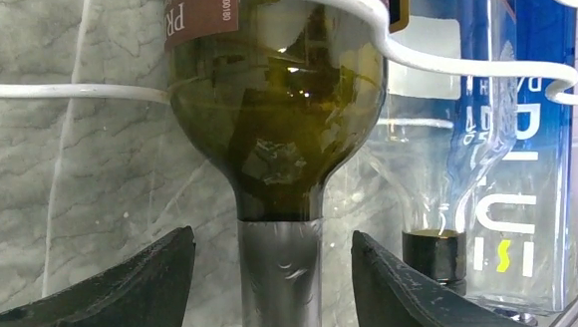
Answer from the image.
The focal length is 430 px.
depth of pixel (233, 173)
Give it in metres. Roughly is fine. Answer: 0.14 metres
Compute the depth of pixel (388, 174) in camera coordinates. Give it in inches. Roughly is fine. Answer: 10 inches
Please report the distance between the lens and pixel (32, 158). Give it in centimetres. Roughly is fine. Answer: 14 centimetres
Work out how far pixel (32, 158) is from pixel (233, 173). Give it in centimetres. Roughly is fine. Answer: 7 centimetres
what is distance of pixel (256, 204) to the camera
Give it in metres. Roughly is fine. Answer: 0.14 metres
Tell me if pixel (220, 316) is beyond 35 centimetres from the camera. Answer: No
